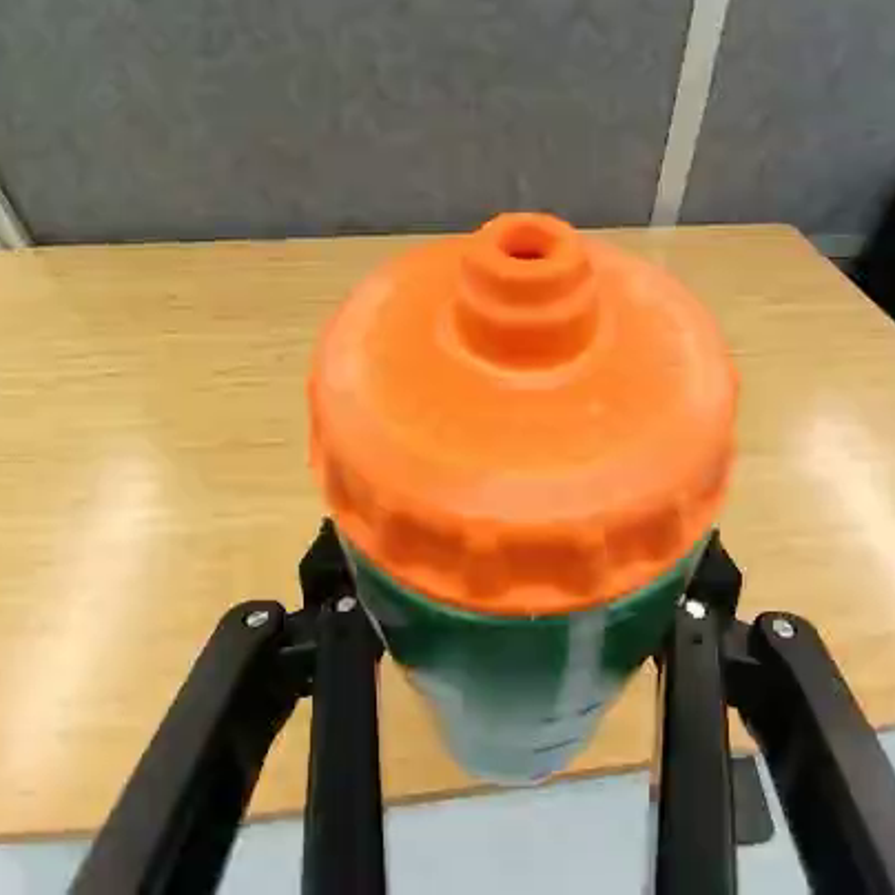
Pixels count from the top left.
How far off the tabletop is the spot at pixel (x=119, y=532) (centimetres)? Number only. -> 0
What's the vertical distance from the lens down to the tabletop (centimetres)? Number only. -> 33
